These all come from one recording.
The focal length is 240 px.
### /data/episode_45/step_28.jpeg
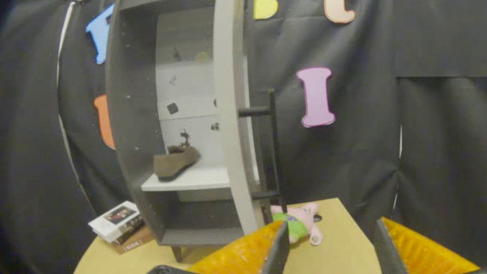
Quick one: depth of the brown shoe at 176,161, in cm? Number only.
72.1
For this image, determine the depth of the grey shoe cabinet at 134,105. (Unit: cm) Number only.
71.7
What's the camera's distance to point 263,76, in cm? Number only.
110.5
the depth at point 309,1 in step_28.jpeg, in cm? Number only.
99.9
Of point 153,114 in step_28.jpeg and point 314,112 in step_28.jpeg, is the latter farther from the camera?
yep
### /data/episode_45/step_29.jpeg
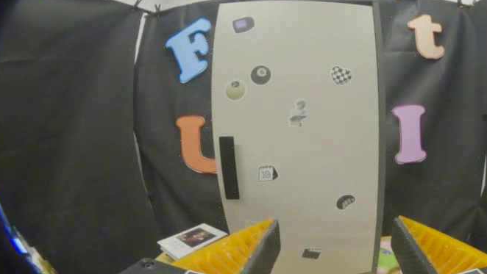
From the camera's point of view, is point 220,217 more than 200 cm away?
nope
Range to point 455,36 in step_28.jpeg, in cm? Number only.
55.4
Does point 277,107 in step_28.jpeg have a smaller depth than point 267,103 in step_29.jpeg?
nope
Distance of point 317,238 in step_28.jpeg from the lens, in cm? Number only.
78.9
